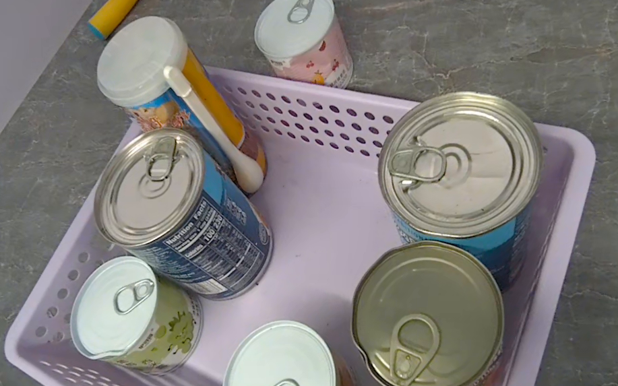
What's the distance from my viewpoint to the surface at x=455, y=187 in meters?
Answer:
0.237
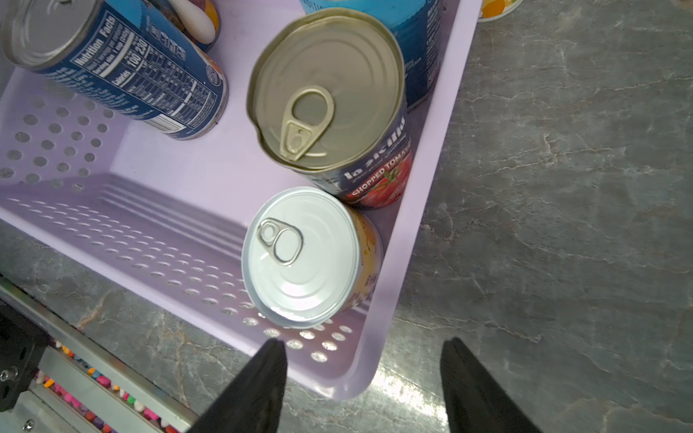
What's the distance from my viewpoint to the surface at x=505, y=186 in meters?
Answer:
0.190
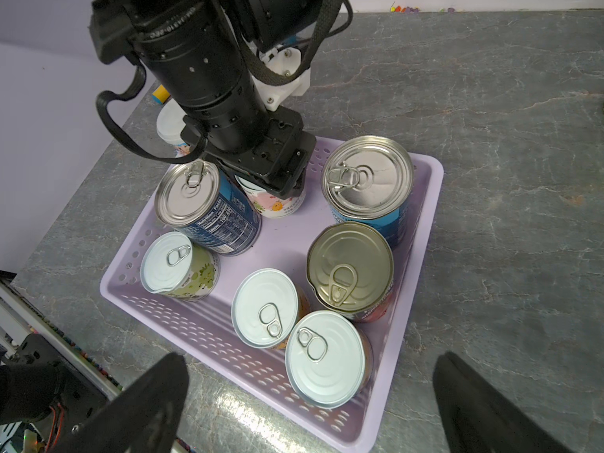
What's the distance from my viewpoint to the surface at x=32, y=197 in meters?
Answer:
0.549
